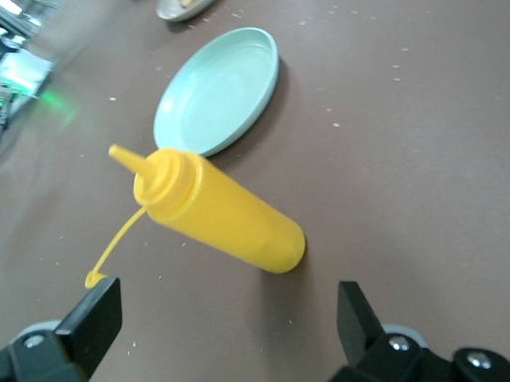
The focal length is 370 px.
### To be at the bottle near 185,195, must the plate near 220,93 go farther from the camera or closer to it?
closer

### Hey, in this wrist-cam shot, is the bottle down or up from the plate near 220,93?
down

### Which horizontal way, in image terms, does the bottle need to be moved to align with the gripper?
right

